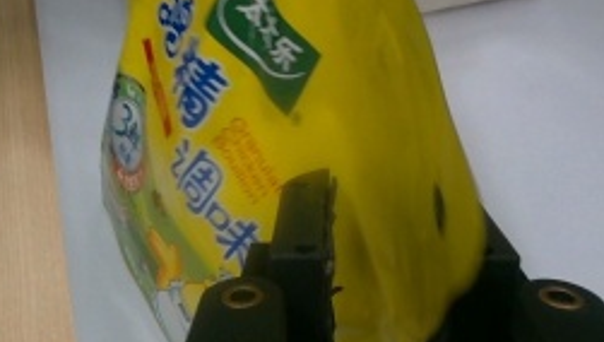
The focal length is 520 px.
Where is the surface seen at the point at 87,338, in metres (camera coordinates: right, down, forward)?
(-0.096, 0.075, 0.235)

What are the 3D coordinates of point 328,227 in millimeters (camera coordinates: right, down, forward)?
(4, 9, 85)

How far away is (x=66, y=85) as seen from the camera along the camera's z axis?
29.1cm

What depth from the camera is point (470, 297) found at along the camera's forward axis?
0.259 feet

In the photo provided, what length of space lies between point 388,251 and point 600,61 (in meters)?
0.30

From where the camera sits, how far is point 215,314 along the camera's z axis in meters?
0.07

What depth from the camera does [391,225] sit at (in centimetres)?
8.5

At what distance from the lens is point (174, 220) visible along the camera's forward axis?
16.9 centimetres

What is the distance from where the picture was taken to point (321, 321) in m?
0.08

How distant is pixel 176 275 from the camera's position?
178mm

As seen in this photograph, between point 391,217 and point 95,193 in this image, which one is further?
point 95,193

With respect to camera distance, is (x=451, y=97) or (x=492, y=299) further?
(x=451, y=97)

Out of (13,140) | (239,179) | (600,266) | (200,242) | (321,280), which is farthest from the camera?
(13,140)

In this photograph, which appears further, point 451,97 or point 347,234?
point 451,97

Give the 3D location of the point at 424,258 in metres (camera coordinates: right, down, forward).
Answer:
(0.020, 0.014, 0.083)

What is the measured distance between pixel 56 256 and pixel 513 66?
278 mm

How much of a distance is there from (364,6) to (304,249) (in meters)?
0.04

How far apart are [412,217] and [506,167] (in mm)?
221

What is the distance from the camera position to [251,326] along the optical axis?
2.63 inches

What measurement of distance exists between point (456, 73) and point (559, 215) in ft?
0.33

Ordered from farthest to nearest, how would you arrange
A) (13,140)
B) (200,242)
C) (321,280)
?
(13,140)
(200,242)
(321,280)

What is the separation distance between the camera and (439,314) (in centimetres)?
8.2

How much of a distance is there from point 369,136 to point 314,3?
24mm
